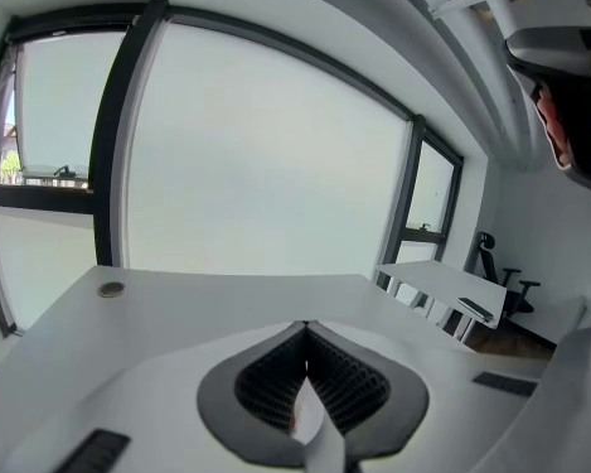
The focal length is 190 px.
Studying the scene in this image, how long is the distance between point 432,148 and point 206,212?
5.441ft

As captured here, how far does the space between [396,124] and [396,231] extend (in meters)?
0.747

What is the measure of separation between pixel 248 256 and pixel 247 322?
0.556m

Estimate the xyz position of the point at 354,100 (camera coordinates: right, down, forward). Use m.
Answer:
(0.329, -0.771, 0.898)

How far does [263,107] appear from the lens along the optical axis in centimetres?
74.4

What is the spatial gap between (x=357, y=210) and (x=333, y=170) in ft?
0.984

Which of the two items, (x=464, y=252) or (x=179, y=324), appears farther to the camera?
(x=464, y=252)

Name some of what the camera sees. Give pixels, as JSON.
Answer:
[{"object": "window", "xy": [255, 157]}]

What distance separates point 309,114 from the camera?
32.75 inches

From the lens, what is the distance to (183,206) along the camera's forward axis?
2.437ft

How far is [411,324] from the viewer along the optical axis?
442mm

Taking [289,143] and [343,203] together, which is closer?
[289,143]

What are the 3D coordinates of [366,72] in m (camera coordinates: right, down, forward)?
(0.366, -0.871, 0.770)

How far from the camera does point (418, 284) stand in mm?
745

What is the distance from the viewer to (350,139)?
96.5cm

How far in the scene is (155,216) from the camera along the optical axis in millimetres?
704

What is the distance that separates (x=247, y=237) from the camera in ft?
2.953

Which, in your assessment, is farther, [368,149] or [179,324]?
[368,149]
